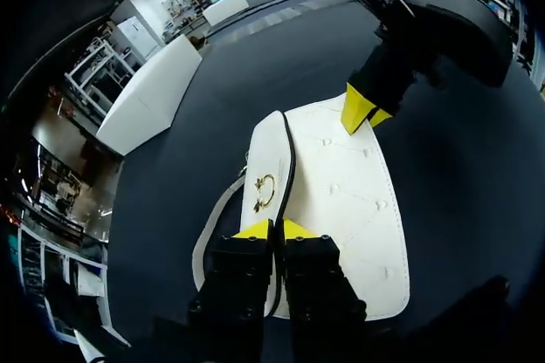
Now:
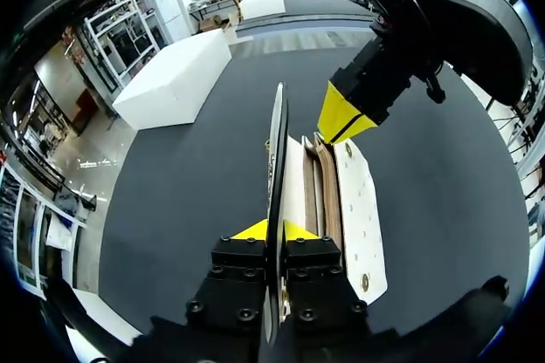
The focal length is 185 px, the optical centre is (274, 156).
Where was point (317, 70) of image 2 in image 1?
[286, 38]
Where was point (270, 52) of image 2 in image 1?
[238, 39]
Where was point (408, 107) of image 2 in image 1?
hidden
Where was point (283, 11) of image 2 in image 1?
[246, 6]
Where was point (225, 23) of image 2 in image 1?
[202, 42]
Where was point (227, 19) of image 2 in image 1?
[203, 37]
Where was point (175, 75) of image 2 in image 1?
[140, 84]
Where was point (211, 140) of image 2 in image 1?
[188, 136]
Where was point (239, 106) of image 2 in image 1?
[212, 95]
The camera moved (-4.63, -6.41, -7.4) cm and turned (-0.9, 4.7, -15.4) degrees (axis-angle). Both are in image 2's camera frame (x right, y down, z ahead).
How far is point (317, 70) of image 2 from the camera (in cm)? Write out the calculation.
In image 1: (286, 38)
Lens distortion: too large to triangulate
Depth ≈ 53.3 cm
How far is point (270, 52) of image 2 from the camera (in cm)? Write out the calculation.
In image 1: (238, 39)
Lens distortion: too large to triangulate
Depth ≈ 65.9 cm
